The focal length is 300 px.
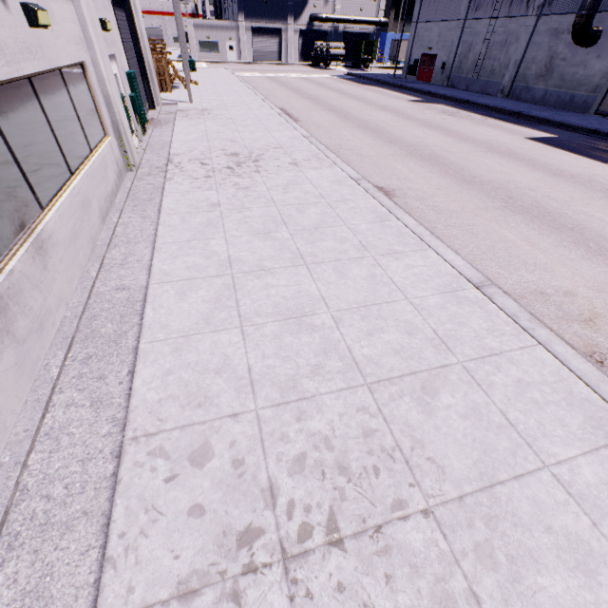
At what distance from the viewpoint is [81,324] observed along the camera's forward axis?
4.18 m

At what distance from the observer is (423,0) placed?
31.9 metres

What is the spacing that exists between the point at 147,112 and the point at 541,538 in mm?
19540

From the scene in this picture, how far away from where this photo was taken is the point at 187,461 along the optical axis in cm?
275

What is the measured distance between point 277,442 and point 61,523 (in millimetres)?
1847

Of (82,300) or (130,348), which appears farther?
(82,300)

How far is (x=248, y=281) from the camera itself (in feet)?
15.8

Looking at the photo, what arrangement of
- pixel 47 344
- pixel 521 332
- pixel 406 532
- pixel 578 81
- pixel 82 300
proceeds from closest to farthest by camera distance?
pixel 406 532 < pixel 47 344 < pixel 521 332 < pixel 82 300 < pixel 578 81

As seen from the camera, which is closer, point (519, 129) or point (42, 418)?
point (42, 418)

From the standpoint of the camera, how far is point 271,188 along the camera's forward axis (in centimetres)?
786

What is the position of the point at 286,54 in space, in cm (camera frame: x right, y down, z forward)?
(-304, -4309, 5253)

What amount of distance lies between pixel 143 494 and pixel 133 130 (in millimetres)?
10287

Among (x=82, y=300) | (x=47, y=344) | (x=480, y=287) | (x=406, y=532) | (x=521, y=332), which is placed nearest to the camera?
(x=406, y=532)

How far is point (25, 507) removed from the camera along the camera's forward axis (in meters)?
2.56

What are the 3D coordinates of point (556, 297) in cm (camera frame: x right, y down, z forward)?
(433, -11, 522)

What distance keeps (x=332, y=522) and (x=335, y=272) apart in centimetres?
352

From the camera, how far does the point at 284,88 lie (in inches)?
1037

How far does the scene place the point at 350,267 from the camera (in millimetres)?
5223

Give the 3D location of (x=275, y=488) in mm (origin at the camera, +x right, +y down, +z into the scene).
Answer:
(-248, 1584, 2605)

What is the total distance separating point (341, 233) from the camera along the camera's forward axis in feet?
20.2

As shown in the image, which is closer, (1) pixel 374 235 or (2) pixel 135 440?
(2) pixel 135 440

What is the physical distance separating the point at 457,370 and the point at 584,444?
1280 millimetres

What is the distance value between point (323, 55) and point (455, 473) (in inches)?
2333
